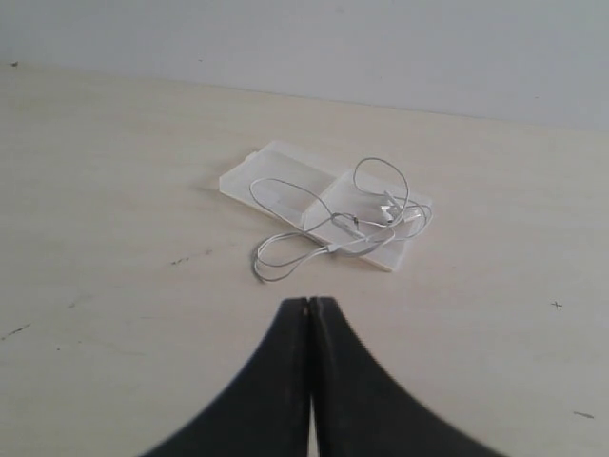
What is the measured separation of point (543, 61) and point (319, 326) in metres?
0.700

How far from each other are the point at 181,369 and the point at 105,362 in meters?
0.046

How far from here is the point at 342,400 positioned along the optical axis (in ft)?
0.238

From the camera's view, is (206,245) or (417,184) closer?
(206,245)

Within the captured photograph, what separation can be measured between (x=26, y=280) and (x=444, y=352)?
302 mm

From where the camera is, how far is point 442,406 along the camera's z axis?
0.305m

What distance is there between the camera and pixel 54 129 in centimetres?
49.6

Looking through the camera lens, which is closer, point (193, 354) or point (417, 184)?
point (193, 354)

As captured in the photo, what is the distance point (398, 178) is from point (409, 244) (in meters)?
0.117

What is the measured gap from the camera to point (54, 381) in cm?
27.6

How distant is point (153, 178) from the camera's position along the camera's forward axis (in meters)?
0.455

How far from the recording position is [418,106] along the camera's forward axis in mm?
697

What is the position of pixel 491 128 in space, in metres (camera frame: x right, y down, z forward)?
(0.278, -0.116, 0.694)

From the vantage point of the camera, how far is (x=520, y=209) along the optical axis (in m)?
0.519

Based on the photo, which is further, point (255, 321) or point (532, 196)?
point (532, 196)

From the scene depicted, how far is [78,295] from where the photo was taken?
32.8 cm

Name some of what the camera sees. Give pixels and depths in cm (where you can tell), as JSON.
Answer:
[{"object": "white earphone cable", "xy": [328, 224]}, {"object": "table", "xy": [277, 268], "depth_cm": 38.2}, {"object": "clear case", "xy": [286, 175]}]

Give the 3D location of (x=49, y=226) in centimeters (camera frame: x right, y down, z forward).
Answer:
(-20.2, 1.5, 37.9)
